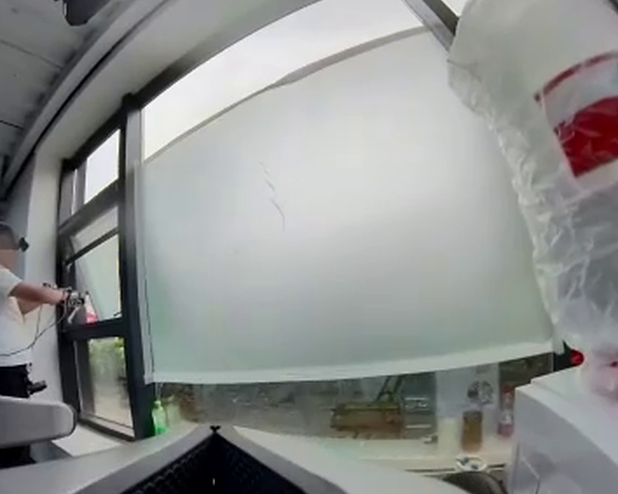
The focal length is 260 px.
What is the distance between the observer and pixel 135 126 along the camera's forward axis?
1358 mm

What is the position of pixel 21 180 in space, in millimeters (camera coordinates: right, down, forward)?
(-2279, -717, 1383)

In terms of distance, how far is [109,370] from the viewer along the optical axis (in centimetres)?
121.8

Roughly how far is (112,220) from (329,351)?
143.9cm

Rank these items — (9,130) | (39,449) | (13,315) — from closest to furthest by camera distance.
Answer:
(13,315) < (39,449) < (9,130)

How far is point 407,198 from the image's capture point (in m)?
0.874

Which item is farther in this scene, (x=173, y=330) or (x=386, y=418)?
(x=173, y=330)

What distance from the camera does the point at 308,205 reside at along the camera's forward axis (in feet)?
3.172

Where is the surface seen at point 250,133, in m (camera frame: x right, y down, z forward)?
(-0.226, -0.490, 1.103)

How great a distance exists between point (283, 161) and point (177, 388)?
3.758 ft

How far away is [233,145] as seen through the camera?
1.119 metres

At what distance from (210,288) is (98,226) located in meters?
1.062

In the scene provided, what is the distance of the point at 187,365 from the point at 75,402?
117.4cm

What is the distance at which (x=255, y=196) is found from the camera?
103.8 centimetres

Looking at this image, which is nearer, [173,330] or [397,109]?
[397,109]

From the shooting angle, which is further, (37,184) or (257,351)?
(37,184)

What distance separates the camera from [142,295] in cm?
110.1

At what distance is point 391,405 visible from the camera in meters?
0.830

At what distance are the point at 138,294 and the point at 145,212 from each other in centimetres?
45.1

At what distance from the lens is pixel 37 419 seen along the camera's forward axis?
70 mm

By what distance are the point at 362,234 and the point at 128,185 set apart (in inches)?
47.24

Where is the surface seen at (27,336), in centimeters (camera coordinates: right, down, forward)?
(-128.2, 36.7, 71.9)

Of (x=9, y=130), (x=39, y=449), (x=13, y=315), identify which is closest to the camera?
(x=13, y=315)
